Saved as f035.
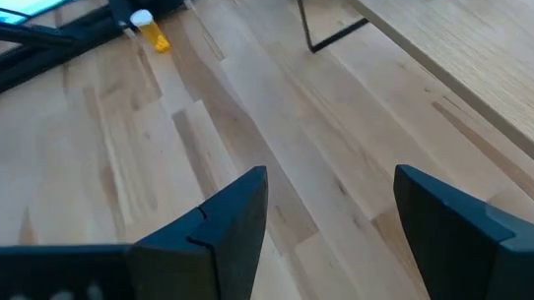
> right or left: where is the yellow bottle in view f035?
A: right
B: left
B
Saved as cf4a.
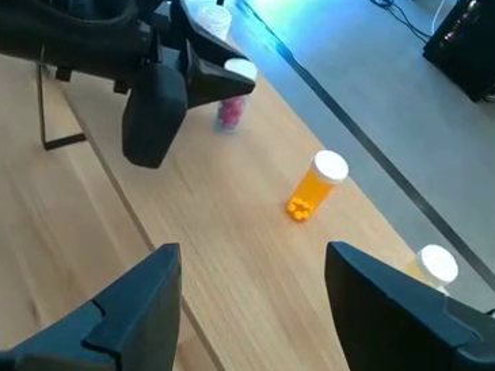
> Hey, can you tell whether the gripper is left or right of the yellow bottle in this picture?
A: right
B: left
B
